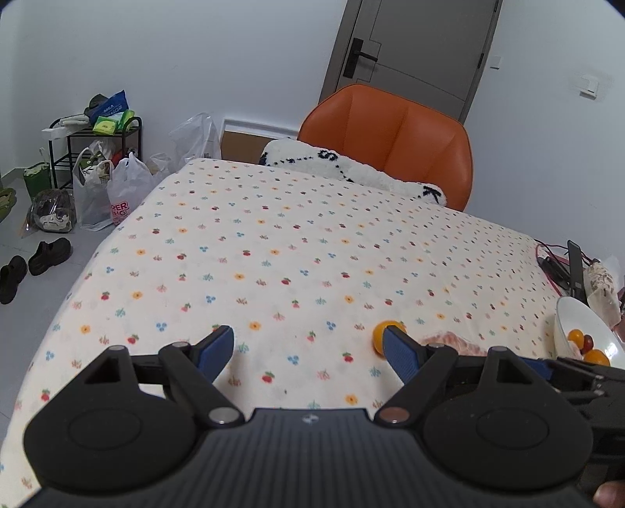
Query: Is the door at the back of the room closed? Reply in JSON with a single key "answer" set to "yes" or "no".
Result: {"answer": "yes"}
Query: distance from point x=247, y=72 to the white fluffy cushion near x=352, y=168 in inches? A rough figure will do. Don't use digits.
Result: Forty-two inches
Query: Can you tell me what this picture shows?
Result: A black gripper with blue-padded fingers is held over a table with a patterned white cloth and a small orange fruit, with an orange chair, a grey door and some plastic bags in the background.
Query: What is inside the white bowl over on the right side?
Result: Some small round orange and reddish fruits are in the white bowl.
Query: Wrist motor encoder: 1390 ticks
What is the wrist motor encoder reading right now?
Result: 1390 ticks
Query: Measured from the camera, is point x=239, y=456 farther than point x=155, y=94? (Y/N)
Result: N
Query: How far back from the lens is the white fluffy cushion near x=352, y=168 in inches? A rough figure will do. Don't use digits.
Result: Twenty-seven inches
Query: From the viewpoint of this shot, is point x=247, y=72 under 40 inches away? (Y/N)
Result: N
